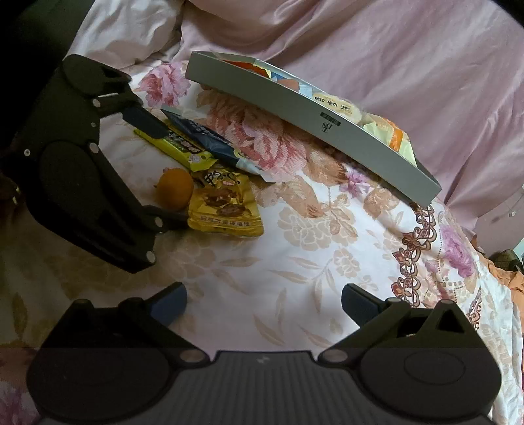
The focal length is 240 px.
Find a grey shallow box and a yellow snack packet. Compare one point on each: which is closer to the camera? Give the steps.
Grey shallow box: at (206, 67), depth ≈ 23.1 cm
Yellow snack packet: at (224, 205), depth ≈ 20.6 cm
Depths: 20.6 < 23.1
Closer to the camera: yellow snack packet
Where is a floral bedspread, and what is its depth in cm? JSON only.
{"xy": [337, 226], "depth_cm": 26.6}
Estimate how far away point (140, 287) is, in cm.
14.2
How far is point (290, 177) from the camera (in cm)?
28.9
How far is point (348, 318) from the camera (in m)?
0.190
